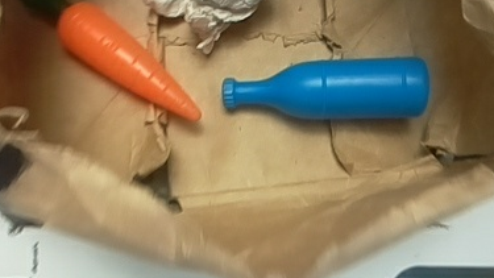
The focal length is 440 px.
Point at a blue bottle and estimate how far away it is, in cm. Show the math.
Location: (380, 87)
Edges: (221, 91), (428, 87)
Apparent size = √((428 − 221)² + (91 − 87)²) = 207 px
True size ≈ 10.9 cm
Depth = focal length × true size ÷ apparent size = 440 × 10.9 ÷ 207 = 23.2 cm
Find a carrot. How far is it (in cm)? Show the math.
Location: (90, 34)
Edges: (94, 69), (127, 32)
Apparent size = √((127 − 94)² + (69 − 32)²) = 50 px
True size ≈ 2.7 cm
Depth = focal length × true size ÷ apparent size = 440 × 2.7 ÷ 50 = 23.8 cm
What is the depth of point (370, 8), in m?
0.261
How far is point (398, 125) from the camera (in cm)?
25.4
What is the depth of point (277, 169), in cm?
25.5
